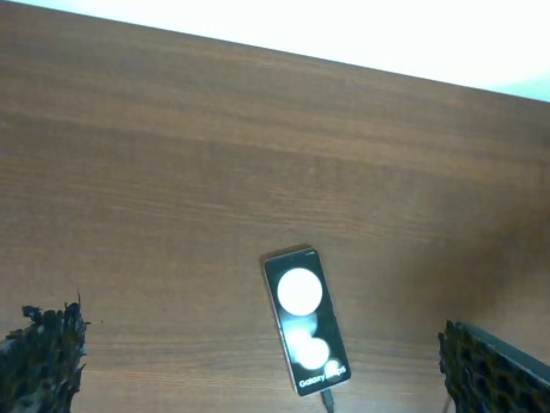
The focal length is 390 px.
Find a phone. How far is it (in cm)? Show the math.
Location: (302, 304)
Edge pixels: (287, 253), (325, 388)
Apparent span = √((325 - 287)² + (388 - 253)²) = 140 px
Real span ≈ 16.5 cm
Depth = focal length × real span / apparent span = 390 × 16.5 / 140 = 46.0 cm
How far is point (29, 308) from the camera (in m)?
0.401
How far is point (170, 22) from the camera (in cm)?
50.3
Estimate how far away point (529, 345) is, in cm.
53.0
